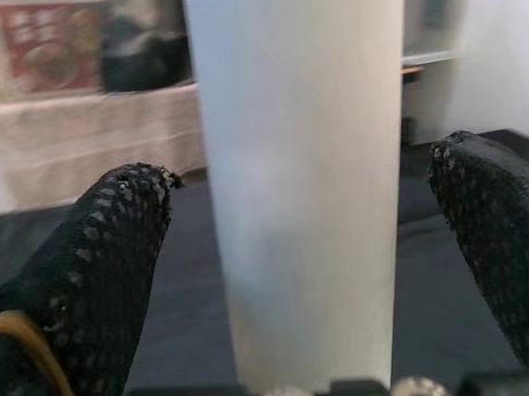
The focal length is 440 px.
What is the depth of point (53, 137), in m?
0.85
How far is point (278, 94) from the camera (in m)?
0.07
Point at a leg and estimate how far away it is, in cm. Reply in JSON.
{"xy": [294, 146], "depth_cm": 7.1}
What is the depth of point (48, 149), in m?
0.86
